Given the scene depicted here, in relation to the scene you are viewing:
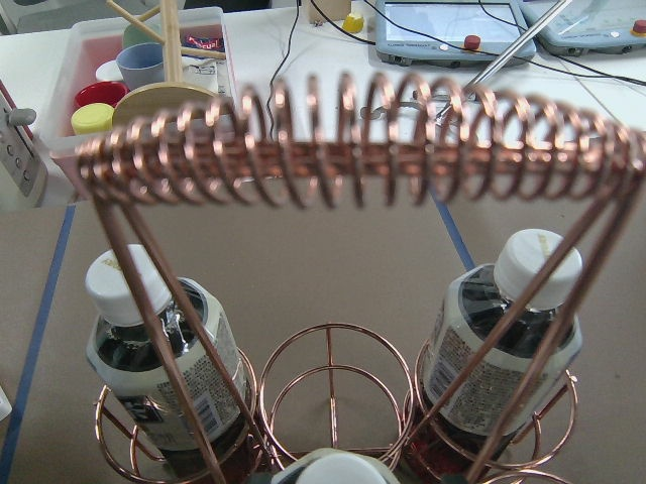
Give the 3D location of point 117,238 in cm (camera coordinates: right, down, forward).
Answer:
(-3.8, -0.1, 8.7)

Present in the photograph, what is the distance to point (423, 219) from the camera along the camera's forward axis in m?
0.496

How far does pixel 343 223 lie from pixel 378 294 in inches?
3.77

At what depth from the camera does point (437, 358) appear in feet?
0.788

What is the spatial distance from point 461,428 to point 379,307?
18.4 cm

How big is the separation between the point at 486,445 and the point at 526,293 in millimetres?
58

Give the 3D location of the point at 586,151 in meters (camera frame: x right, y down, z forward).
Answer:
(0.042, -0.015, 0.074)

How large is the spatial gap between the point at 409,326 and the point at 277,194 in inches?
8.34

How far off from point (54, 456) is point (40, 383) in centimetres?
6.6

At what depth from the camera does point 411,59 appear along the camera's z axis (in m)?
0.884

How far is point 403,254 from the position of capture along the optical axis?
0.467 metres

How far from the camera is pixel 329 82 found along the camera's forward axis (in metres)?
0.864

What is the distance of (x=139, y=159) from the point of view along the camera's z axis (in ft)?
0.237

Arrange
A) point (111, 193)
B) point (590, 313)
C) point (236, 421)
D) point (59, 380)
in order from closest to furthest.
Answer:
1. point (111, 193)
2. point (236, 421)
3. point (59, 380)
4. point (590, 313)

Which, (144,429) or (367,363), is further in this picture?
(367,363)

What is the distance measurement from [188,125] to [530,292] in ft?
0.300

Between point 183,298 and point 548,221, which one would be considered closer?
point 183,298

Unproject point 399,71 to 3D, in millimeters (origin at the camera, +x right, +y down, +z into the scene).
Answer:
(142, -326, 881)

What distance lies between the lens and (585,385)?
37.6cm

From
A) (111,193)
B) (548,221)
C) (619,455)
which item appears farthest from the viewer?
(548,221)

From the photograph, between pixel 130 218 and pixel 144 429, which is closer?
pixel 130 218

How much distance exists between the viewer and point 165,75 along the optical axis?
63.3cm

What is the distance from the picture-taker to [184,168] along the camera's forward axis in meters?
0.075
